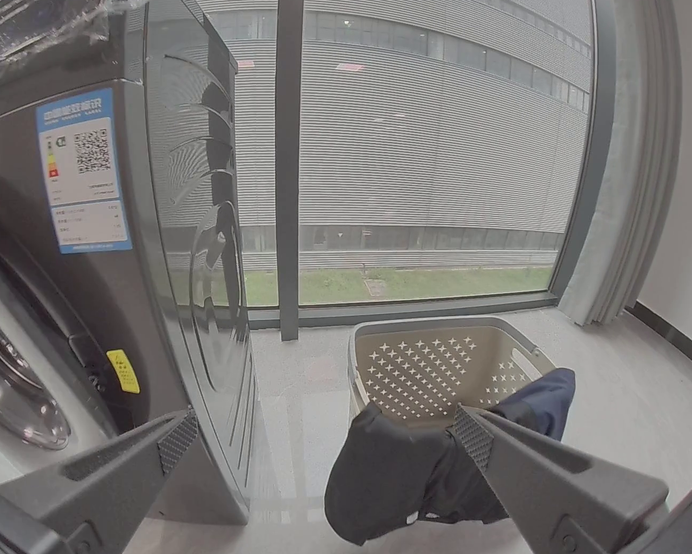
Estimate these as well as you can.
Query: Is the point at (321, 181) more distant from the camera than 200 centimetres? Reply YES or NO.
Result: NO
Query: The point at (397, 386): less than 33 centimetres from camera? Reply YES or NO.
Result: NO
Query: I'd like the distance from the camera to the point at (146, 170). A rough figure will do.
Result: 16 centimetres
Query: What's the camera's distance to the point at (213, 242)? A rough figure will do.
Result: 34 centimetres
